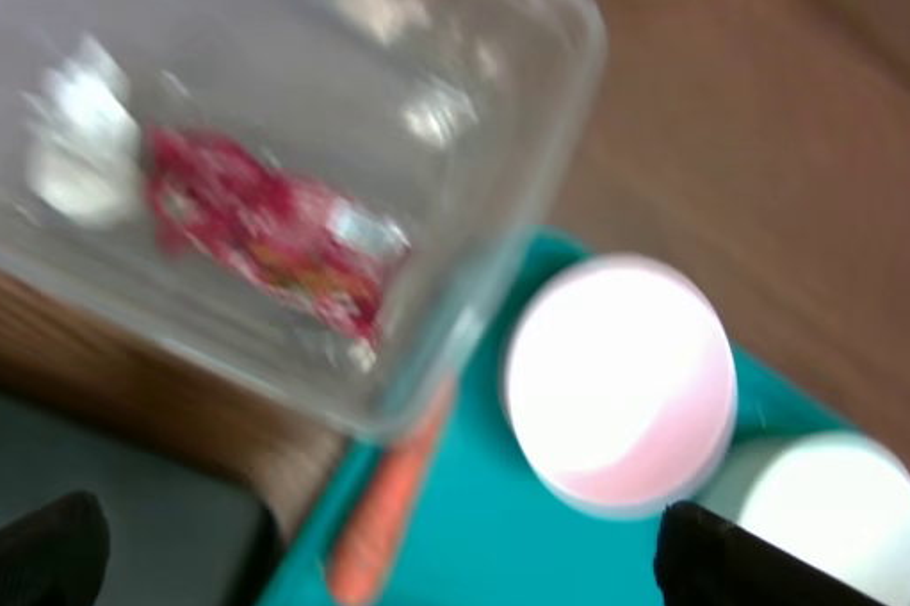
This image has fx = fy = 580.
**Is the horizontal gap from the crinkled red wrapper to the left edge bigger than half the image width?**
no

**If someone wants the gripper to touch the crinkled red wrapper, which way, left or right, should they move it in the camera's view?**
left

